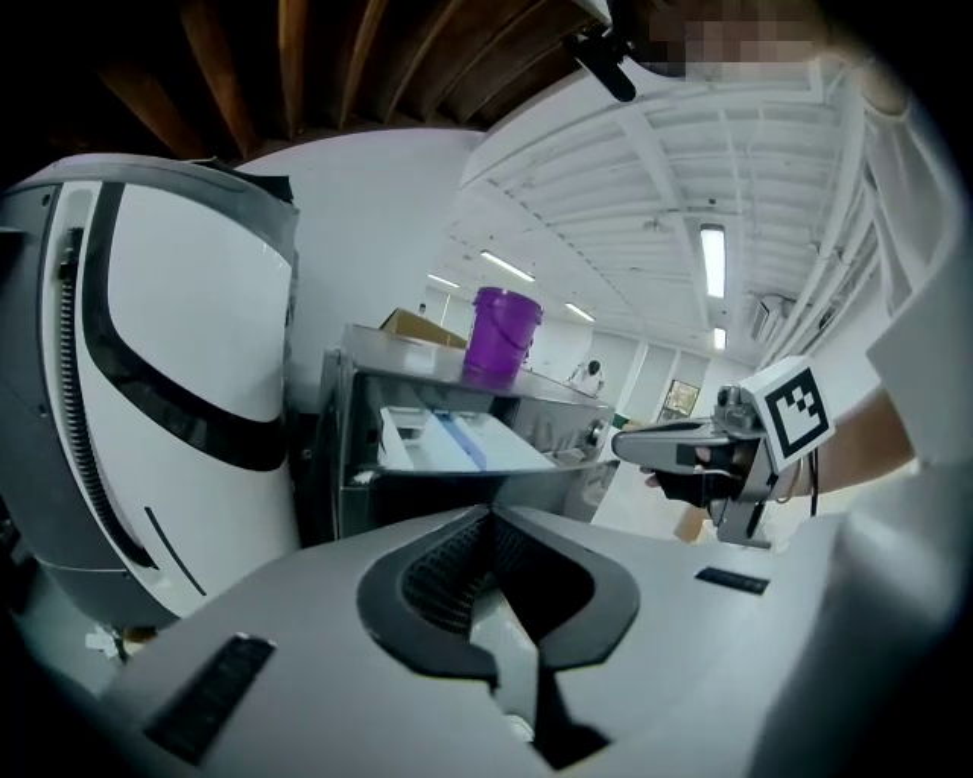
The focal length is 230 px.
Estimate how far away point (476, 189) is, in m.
1.988
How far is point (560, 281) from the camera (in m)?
4.255
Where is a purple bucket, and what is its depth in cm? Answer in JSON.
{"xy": [508, 316], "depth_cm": 47.3}
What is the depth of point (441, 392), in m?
0.254
